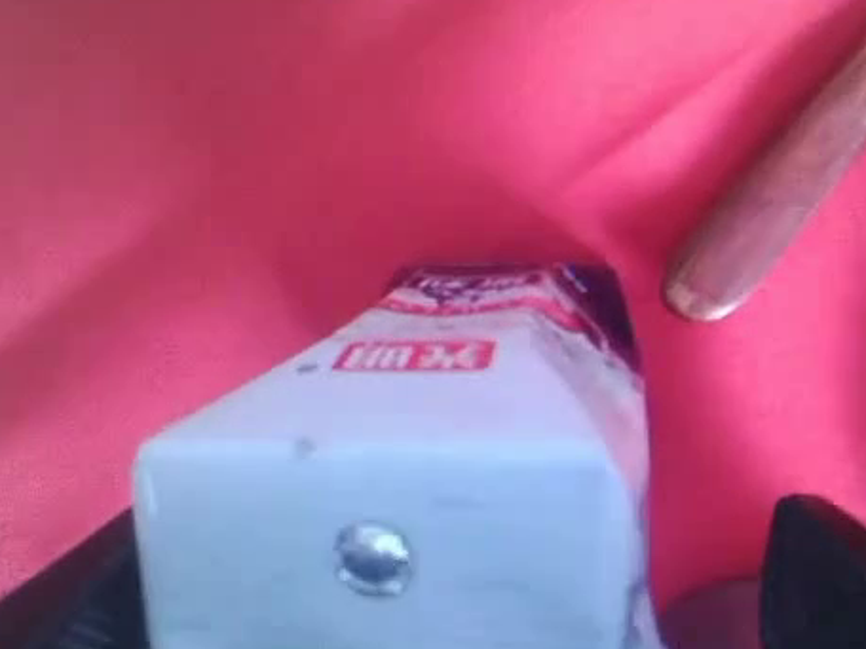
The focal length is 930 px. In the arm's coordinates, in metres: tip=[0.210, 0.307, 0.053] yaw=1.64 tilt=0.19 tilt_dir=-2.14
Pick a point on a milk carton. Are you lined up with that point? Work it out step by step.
Milk carton: at (430, 530)
Spot straight below the gripper: (492, 562)
Offset right in the picture ≈ -0.002 m
Offset up in the picture ≈ 0.023 m
Picture right, in the arm's axes = (cos(yaw), sin(yaw)) = (cos(1.64), sin(1.64)) = (-0.069, 0.998)
Picture up, in the arm's axes = (-sin(yaw), cos(yaw)) = (-0.998, -0.069)
Move = offset right × picture right + offset up × picture up = -0.002 × (-0.069, 0.998) + 0.023 × (-0.998, -0.069) = (-0.023, -0.004) m
Target = tip + move = (0.210, 0.307) + (-0.023, -0.004) = (0.187, 0.303) m
Length of the move = √((-0.023)² + (-0.004)²) = 0.023 m
Lined up (within 0.02 m)? 0.023 ≥ 0.02, so no
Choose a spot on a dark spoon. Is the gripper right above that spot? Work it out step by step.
Dark spoon: at (846, 131)
Spot straight below the gripper: (492, 562)
Offset right in the picture ≈ 0.052 m
Offset up in the picture ≈ 0.053 m
Picture right, in the arm's axes = (cos(yaw), sin(yaw)) = (cos(1.64), sin(1.64)) = (-0.069, 0.998)
Picture up, in the arm's axes = (-sin(yaw), cos(yaw)) = (-0.998, -0.069)
Move = offset right × picture right + offset up × picture up = 0.052 × (-0.069, 0.998) + 0.053 × (-0.998, -0.069) = (-0.056, 0.048) m
Target = tip + move = (0.210, 0.307) + (-0.056, 0.048) = (0.154, 0.355) m
Length of the move = √((-0.056)² + 0.048²) = 0.074 m
Lined up (within 0.02 m)? 0.074 ≥ 0.02, so no
